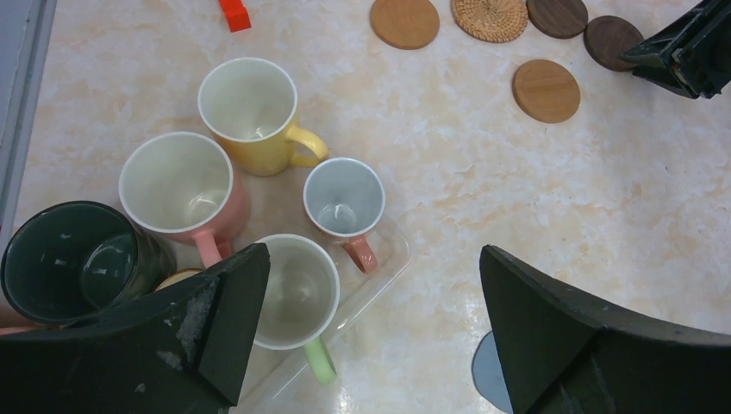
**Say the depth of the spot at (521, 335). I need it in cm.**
10.6

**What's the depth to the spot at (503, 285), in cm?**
12.0

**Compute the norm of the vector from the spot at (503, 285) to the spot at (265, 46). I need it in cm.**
42.5

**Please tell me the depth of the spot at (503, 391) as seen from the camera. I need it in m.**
0.362

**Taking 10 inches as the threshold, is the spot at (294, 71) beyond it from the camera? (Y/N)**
Y.

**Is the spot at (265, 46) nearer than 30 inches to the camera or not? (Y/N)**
Y.

